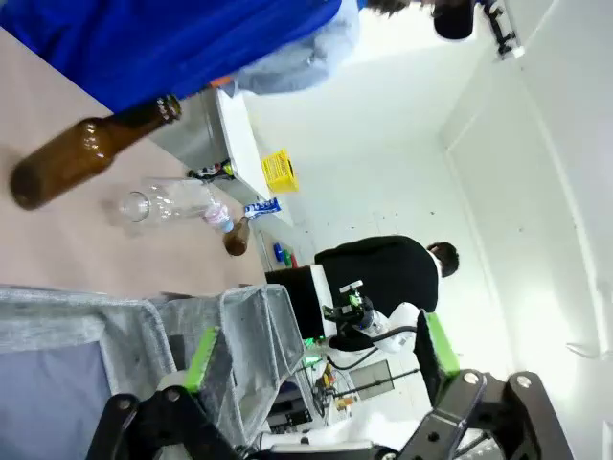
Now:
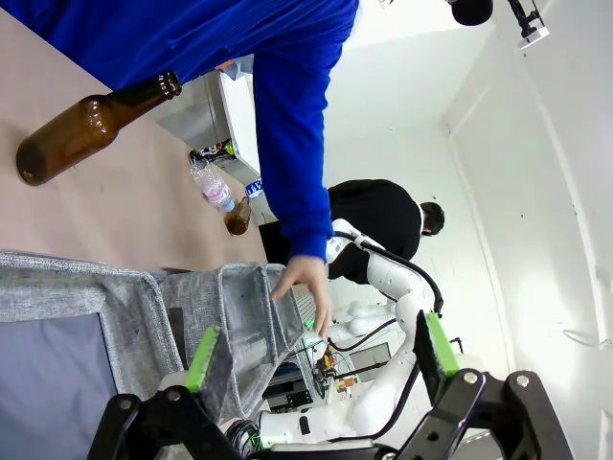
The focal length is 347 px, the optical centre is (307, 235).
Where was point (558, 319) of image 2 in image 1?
[560, 332]
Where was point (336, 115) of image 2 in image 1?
[334, 132]
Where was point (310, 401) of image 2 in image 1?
[310, 419]
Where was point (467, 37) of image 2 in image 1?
[464, 52]
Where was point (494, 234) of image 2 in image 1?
[493, 248]
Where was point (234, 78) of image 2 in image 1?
[231, 95]
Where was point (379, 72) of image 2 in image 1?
[377, 88]
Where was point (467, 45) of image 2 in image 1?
[464, 58]
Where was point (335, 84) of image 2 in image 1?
[333, 103]
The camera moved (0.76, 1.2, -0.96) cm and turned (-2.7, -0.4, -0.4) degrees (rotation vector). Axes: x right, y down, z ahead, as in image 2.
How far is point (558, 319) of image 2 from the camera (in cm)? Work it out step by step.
Match in image 1: (560, 332)
Lens distortion: too large to triangulate
Depth ≈ 223.4 cm
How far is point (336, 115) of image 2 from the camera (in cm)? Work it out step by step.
Match in image 1: (334, 132)
Lens distortion: small
Without the rotation = (334, 132) rotated by (2.7, 0.4, 0.4) degrees = (338, 114)
Disparity in x = 338 - 336 = 2 px, too small to triangulate
Depth ≈ 300.8 cm
